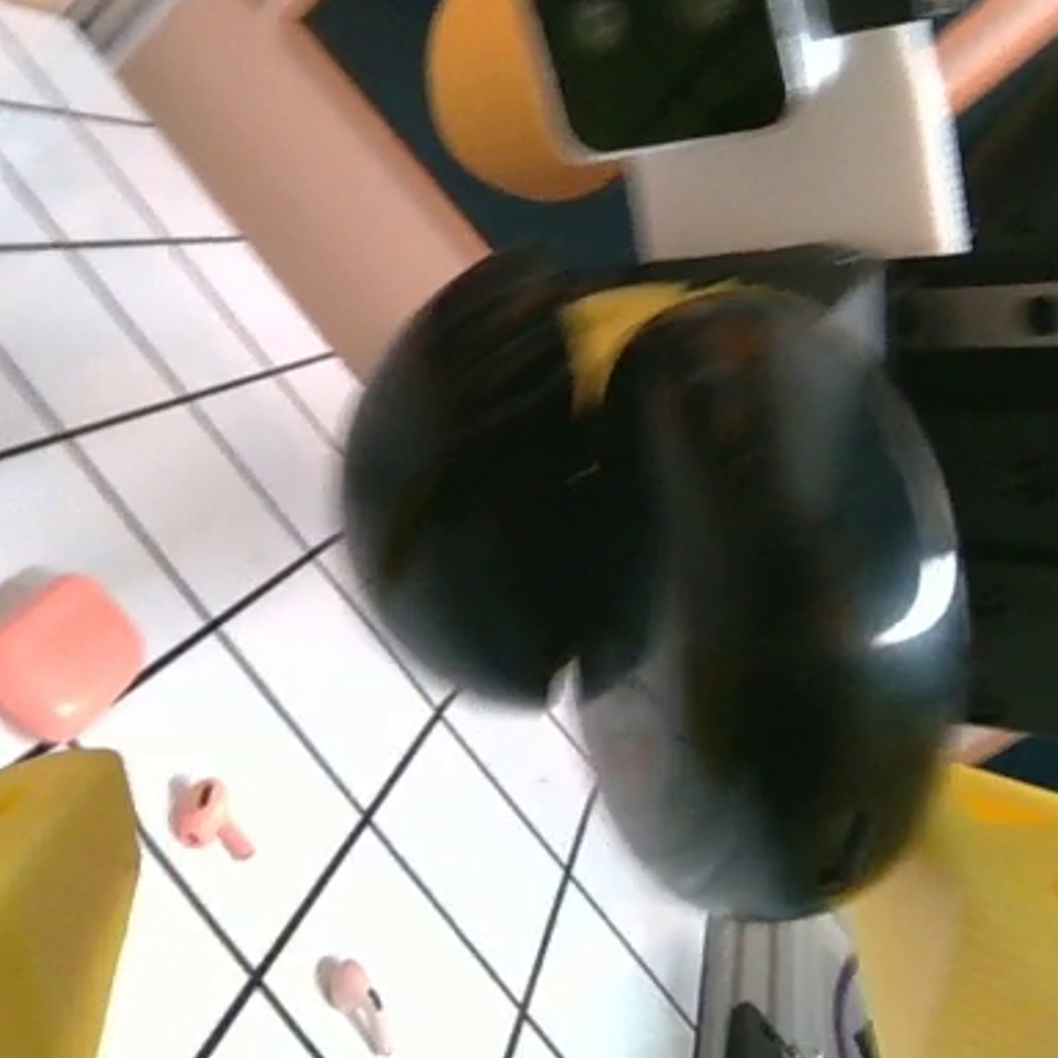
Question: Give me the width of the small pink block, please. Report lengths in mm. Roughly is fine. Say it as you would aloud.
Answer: fifty-three millimetres

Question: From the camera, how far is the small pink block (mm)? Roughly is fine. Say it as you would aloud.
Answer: three hundred thirty-nine millimetres

